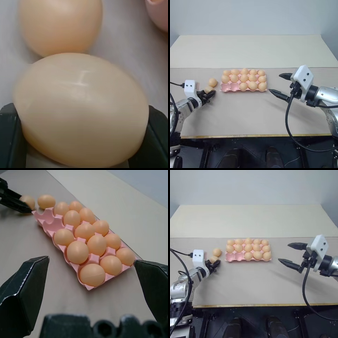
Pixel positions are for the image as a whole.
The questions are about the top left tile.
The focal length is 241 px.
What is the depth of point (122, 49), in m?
0.13
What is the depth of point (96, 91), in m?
0.07
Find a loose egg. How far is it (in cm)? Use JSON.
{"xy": [81, 106], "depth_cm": 7.3}
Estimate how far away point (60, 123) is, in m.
0.07
